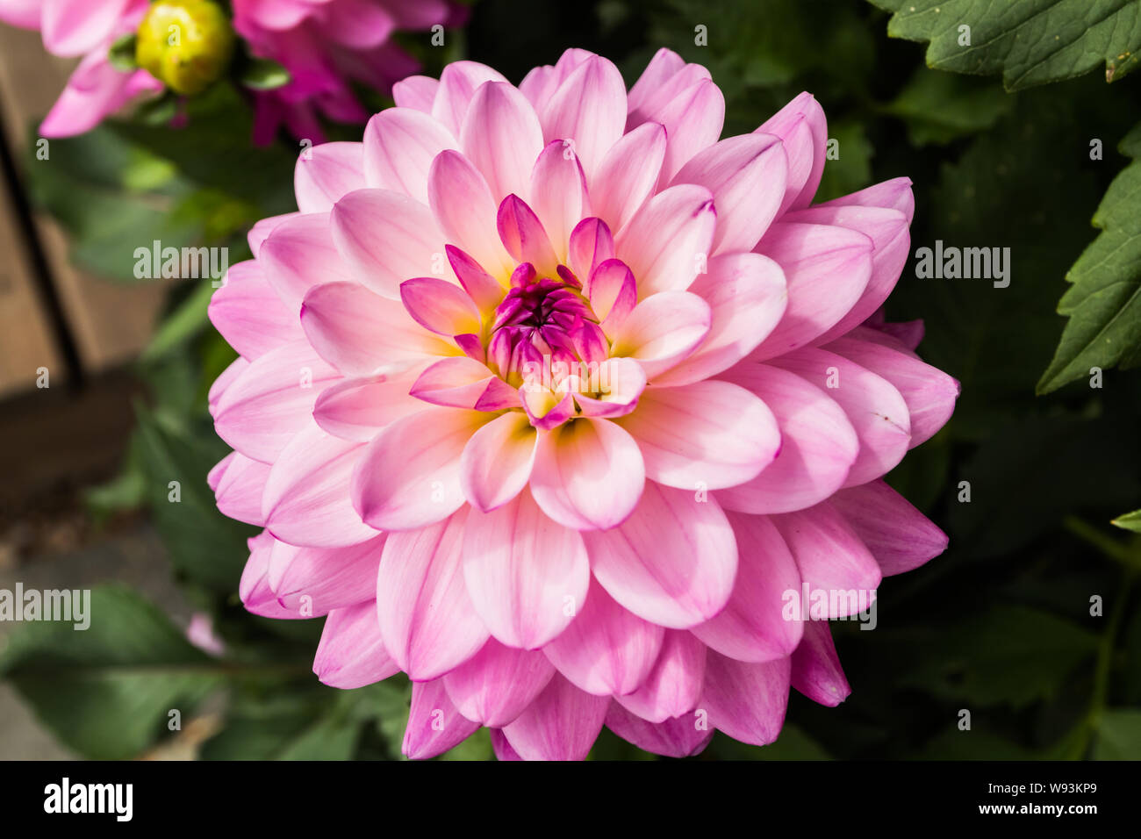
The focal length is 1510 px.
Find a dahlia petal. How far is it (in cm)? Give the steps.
Position in the image: (426, 599)
Edge pixels: (422, 528), (432, 677)
Size in pixels = sqrt((432 - 422)^2 + (677 - 528)^2) = 149 px
Real size ≈ 2.2 cm
Distance from the camera = focal length * real size / size in pixels = 1510 * 2.2 / 149 = 22.3 cm
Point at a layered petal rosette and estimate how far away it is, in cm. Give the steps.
Position in the image: (575, 410)
Edge pixels: (216, 325), (946, 541)
Size in pixels = sqrt((946 - 216)^2 + (541 - 325)^2) = 761 px
Real size ≈ 11.2 cm
Distance from the camera = focal length * real size / size in pixels = 1510 * 11.2 / 761 = 22.2 cm
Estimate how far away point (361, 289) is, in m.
0.23
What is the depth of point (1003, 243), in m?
0.28
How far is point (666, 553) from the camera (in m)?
0.21
